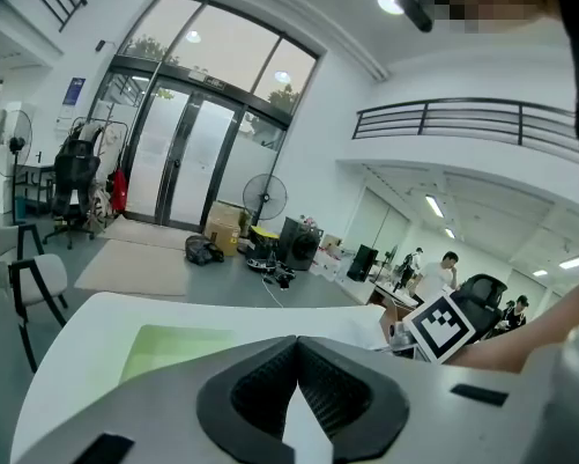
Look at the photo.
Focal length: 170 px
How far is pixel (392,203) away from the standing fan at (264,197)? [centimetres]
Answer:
419
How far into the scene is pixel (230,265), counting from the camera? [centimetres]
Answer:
236
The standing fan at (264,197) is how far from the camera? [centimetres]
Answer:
296
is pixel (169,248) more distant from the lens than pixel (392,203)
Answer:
no
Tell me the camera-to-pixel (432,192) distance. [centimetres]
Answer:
323
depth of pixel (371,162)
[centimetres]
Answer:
312
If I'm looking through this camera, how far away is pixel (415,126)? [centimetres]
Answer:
239
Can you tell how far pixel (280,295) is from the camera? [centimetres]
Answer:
207
